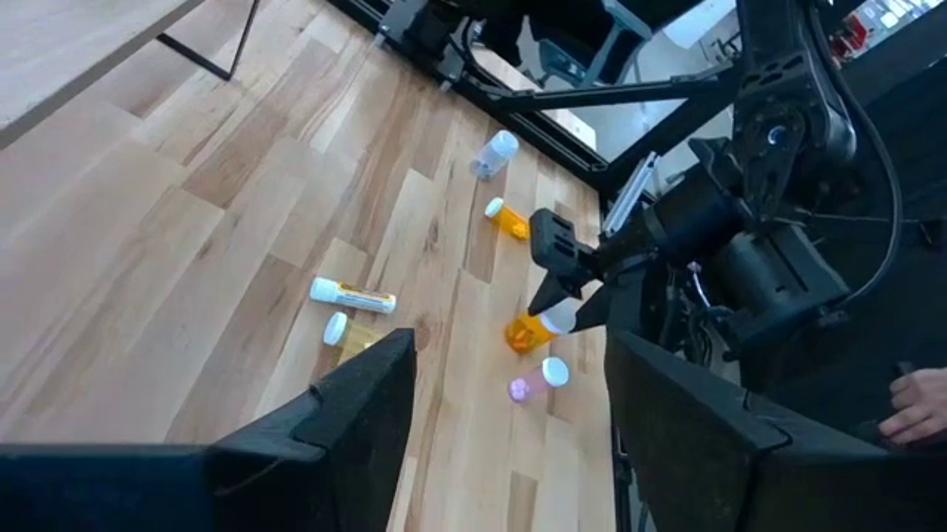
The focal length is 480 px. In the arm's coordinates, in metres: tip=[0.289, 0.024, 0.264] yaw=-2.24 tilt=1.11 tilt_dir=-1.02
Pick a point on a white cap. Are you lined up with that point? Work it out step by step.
White cap: at (554, 367)
Spot straight below the gripper: (237, 530)
Gap right in the image ≈ 0.227 m
Gap up in the image ≈ 0.149 m
Image right, in the arm's axes = (cos(yaw), sin(yaw)) = (cos(-2.24), sin(-2.24)) = (-0.620, -0.784)
Image up, in the arm's axes = (-sin(yaw), cos(yaw)) = (0.784, -0.620)
Move = gap right × image right + gap up × image up = 0.227 × (-0.620, -0.784) + 0.149 × (0.784, -0.620) = (-0.024, -0.270) m
Goal = tip + move = (0.289, 0.024) + (-0.024, -0.270) = (0.265, -0.246) m
Distance to move = √((-0.024)² + (-0.270)²) = 0.271 m
Lined up (within 0.02 m)? 0.271 ≥ 0.02, so no
